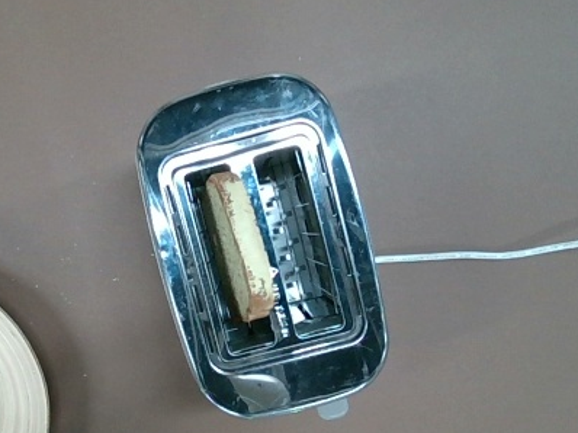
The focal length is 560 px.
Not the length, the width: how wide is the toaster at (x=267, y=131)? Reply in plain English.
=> Around 15.5 cm across.
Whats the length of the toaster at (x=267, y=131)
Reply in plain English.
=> I'd put the toaster at (x=267, y=131) at 24.6 cm.
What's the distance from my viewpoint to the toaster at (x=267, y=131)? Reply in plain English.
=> It's roughly 40.2 cm from the lens.
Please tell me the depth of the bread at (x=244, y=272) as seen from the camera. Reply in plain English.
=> 38.0 cm from the camera.
